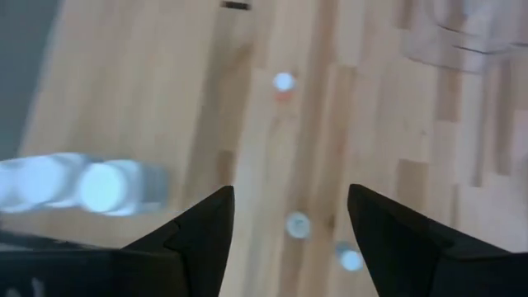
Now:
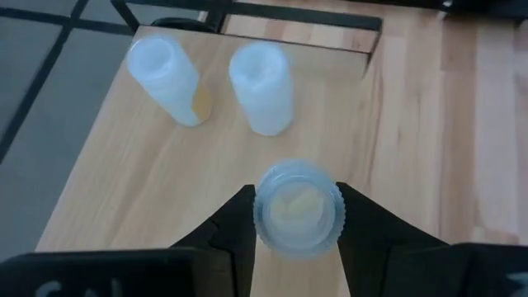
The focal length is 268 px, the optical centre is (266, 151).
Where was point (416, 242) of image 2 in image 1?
on the gripper
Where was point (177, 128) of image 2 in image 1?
out of view
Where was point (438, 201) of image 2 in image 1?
[310, 52]
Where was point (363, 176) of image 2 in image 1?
[263, 40]
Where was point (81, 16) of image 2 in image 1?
out of view
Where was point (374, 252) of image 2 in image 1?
on the gripper
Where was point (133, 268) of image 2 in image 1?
on the gripper
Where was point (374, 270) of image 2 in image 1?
on the gripper
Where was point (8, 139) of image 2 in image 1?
out of view
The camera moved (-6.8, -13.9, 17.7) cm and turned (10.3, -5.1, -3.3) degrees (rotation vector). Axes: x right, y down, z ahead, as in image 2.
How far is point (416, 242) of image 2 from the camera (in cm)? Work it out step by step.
Match in image 1: it moves with the camera, so can't triangulate
Depth: about 6.0 cm
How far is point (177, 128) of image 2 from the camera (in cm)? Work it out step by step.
Match in image 1: out of view, so can't triangulate
Depth: about 19.6 cm
